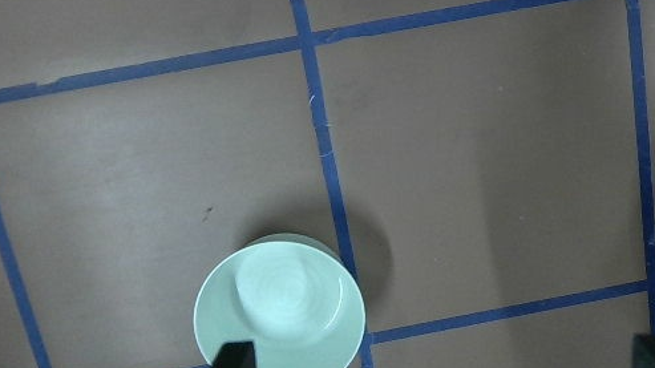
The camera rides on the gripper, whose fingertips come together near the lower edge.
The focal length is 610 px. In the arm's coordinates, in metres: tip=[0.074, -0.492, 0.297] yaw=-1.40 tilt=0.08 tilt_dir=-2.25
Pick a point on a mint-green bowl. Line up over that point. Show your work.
Mint-green bowl: pixel (283, 294)
Where the gripper would land: (391, 147)
Error right in the picture ≈ -0.084 m
Error up in the picture ≈ -0.113 m
Picture right, in the arm's axes = (cos(yaw), sin(yaw)) = (cos(-1.40), sin(-1.40)) = (0.170, -0.985)
Picture up, in the arm's axes = (-sin(yaw), cos(yaw)) = (0.985, 0.170)
Move = error right × picture right + error up × picture up = -0.084 × (0.170, -0.985) + (-0.113) × (0.985, 0.170) = (-0.126, 0.064) m
Goal = tip + move = (0.074, -0.492) + (-0.126, 0.064) = (-0.052, -0.428) m
Length of the move = √((-0.126)² + 0.064²) = 0.141 m
Lined up already (within 0.02 m)? 0.141 ≥ 0.02, so no
